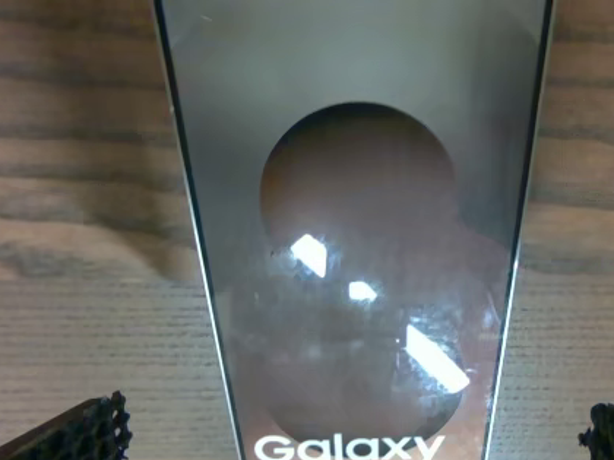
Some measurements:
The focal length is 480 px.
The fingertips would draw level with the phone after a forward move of 3.3 centimeters.
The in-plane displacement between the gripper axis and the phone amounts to 0.2 centimeters to the left and 5.9 centimeters up.
